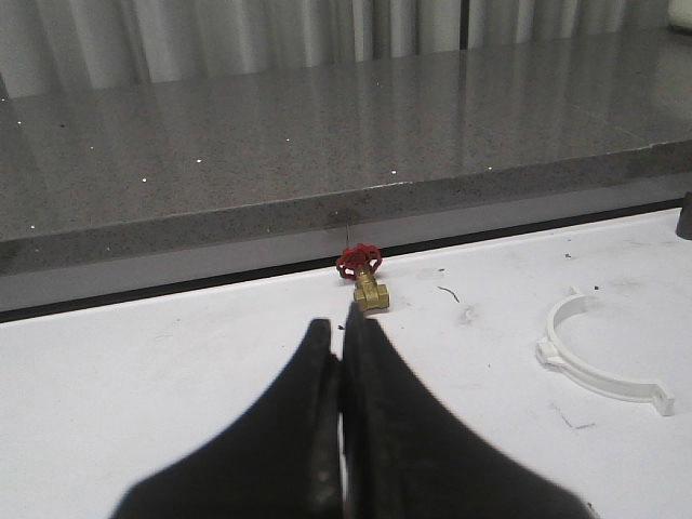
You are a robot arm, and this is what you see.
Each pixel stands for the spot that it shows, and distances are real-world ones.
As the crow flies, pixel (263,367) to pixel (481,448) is 17.4 inches.
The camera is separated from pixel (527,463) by 15.3 inches.
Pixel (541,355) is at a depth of 18.7 inches.
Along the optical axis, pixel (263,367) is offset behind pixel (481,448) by 16.6 inches.
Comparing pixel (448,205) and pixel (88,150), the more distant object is pixel (88,150).
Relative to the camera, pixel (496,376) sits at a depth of 18.3 inches.
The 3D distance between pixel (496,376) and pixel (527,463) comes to 3.4 inches.
